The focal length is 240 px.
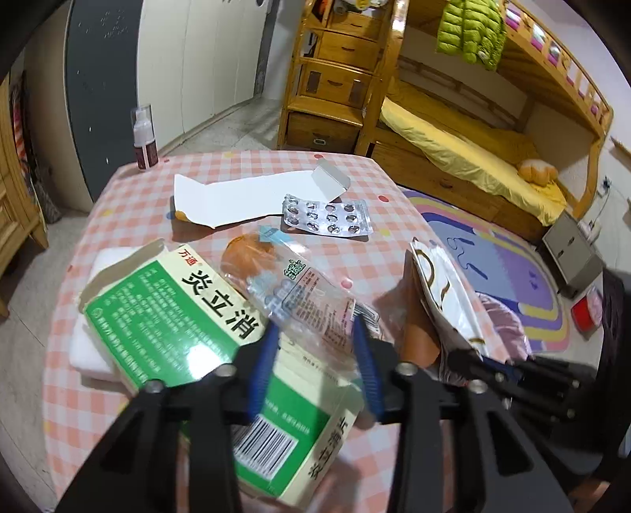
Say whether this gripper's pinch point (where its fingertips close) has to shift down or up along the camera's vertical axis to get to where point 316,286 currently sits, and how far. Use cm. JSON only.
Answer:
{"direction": "up", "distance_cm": 2.2}

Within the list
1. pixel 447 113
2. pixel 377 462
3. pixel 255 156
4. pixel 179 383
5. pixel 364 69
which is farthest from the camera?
pixel 447 113

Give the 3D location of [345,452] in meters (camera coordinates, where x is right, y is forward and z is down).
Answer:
(0.019, 0.117, 0.115)

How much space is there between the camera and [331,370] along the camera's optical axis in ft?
0.42

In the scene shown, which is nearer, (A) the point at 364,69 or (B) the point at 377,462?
(B) the point at 377,462

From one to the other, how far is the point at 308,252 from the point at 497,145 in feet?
8.23

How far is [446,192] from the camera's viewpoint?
1222mm

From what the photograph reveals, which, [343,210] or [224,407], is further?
[343,210]

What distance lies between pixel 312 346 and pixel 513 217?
1.76 m

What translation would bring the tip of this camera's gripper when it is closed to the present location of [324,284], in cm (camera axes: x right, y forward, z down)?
(0.7, 2.5, -2.3)

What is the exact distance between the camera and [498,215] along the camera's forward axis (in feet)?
4.06

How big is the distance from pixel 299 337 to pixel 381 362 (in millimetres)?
58

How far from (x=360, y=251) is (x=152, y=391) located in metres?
0.21

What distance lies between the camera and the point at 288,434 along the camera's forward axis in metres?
0.10

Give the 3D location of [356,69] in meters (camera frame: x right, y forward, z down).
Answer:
(0.261, 1.121, -1.223)

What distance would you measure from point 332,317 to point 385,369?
0.06m

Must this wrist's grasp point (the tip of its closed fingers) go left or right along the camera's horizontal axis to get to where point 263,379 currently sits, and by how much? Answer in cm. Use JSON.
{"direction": "left", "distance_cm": 1.9}

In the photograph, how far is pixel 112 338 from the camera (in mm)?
83

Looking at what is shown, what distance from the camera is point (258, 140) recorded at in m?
1.33

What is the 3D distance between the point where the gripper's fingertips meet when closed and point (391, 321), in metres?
0.09

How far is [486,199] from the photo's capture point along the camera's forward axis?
3.871 ft

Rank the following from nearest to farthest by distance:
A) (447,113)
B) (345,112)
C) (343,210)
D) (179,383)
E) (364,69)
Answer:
1. (179,383)
2. (343,210)
3. (345,112)
4. (364,69)
5. (447,113)

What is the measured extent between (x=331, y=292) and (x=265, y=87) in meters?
2.76

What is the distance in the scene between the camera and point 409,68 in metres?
1.66

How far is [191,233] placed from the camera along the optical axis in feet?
0.68

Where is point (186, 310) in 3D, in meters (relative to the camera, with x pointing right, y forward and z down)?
(-0.066, 0.112, 0.023)
